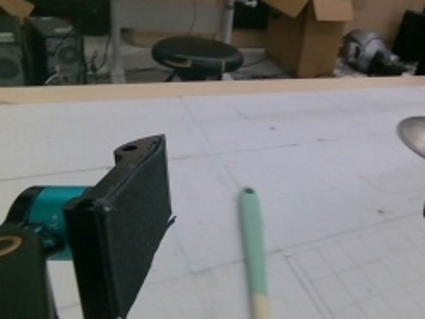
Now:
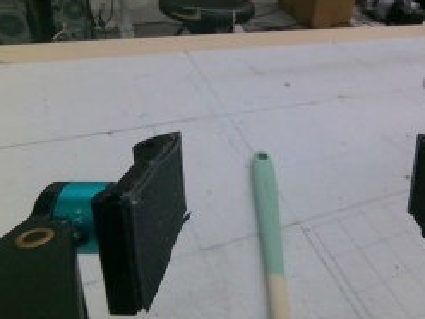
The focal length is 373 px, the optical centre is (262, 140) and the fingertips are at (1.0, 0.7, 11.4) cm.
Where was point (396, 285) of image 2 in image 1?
[369, 306]
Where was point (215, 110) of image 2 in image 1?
[205, 150]
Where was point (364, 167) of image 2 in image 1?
[341, 202]
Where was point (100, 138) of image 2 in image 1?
[99, 172]
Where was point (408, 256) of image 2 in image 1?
[380, 281]
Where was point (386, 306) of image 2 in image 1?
out of view
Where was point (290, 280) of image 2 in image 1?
[272, 301]
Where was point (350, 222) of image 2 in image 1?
[327, 250]
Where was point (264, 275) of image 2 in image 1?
[249, 296]
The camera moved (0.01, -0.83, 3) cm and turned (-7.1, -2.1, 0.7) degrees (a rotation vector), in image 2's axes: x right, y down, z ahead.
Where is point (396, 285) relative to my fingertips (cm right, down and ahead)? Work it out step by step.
Match in image 1: (369, 306)
Lens distortion: small
Without the rotation = (369, 306) rotated by (7.1, 2.1, -0.7) degrees = (380, 253)
Parallax in y = 253 − 285 = -32 px
Pixels from centre = 253 − 140 = 113 px
Depth = (focal length × move down − pixels from centre × move ahead) ÷ parallax = (373 × (-0.83) − 113 × 3) ÷ (-32) = (-309.59 − 339) ÷ (-32) = -648.59 ÷ (-32) = 20.3 cm
Right of the camera = (x − centre x) × depth ÷ focal length = (396 − 262) × 20.3 ÷ 373 = 7.3 cm
Down from the camera = (y − centre y) × depth ÷ focal length = (285 − 140) × 20.3 ÷ 373 = 7.9 cm
Offset = (right, down, depth) − fingertips = (7.3, 7.9, 20.3) − (1.0, 0.7, 11.4) = (6.3, 7.2, 8.9) cm
Is that point where the fingertips would close? no
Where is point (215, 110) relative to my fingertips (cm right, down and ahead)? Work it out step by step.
Match in image 1: (205, 150)
Lens distortion: small
Without the rotation = (205, 150) rotated by (7.1, 2.1, -0.7) degrees = (219, 104)
Parallax in y = 104 − 110 = -6 px, too small to triangulate
Estimated depth ≈ 33.0 cm
Right of the camera = (x − centre x) × depth ÷ focal length = (215 − 262) × 33.0 ÷ 373 = -4.2 cm
Down from the camera = (y − centre y) × depth ÷ focal length = (110 − 140) × 33.0 ÷ 373 = -2.7 cm
Offset = (right, down, depth) − fingertips = (-4.2, -2.7, 33.0) − (1.0, 0.7, 11.4) = (-5.2, -3.4, 21.6) cm
Is that point where the fingertips would close? no
